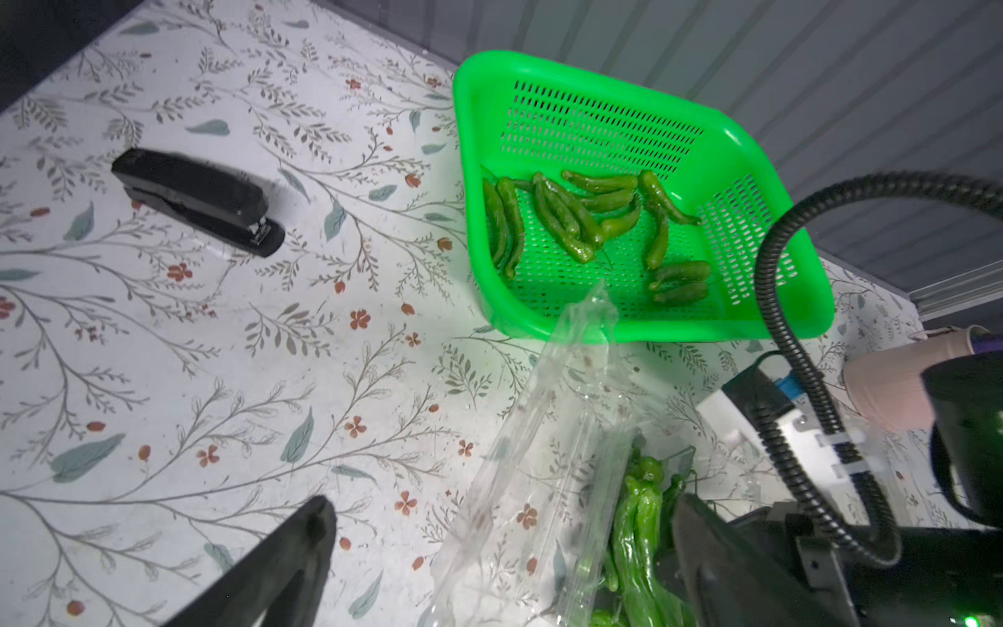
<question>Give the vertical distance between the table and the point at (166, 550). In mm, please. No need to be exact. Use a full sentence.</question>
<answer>Relative to the table, the height of the point at (166, 550) is 0 mm.</answer>
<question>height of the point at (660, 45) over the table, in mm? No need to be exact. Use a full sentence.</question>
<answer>Relative to the table, the height of the point at (660, 45) is 106 mm.</answer>
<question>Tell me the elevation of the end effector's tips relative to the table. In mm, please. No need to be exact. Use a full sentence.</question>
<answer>The fingertips are 183 mm off the table.</answer>
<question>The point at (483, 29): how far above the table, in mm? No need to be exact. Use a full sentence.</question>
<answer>The point at (483, 29) is 34 mm above the table.</answer>
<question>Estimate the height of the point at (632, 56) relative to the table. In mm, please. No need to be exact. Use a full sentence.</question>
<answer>Measured up from the table, the point at (632, 56) is at 83 mm.</answer>
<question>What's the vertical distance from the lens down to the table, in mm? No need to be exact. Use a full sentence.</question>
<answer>The lens's height over the table is 285 mm.</answer>
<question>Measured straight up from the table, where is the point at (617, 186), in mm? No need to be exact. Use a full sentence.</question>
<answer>Relative to the table, the height of the point at (617, 186) is 22 mm.</answer>
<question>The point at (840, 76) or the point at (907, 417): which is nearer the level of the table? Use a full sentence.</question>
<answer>Of the point at (840, 76) and the point at (907, 417), the point at (907, 417) is lower.</answer>
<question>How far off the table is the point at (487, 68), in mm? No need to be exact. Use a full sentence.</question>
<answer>The point at (487, 68) is 93 mm above the table.</answer>
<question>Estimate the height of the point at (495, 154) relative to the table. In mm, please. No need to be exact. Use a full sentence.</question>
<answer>Relative to the table, the height of the point at (495, 154) is 16 mm.</answer>
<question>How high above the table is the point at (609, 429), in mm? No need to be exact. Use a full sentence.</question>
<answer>Relative to the table, the height of the point at (609, 429) is 0 mm.</answer>
